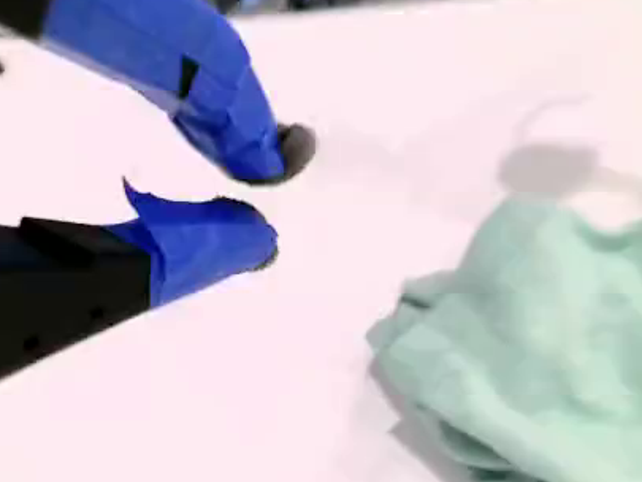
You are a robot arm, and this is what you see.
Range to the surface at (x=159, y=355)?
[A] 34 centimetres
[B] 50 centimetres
A

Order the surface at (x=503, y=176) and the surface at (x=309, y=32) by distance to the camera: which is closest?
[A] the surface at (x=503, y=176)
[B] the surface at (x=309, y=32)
A

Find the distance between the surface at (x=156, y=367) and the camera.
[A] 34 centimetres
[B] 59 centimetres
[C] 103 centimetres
A

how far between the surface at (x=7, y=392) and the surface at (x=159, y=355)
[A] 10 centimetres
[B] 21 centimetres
A

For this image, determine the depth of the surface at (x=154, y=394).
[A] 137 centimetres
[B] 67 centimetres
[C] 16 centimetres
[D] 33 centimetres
D

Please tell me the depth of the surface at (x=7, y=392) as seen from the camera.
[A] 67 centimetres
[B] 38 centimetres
B

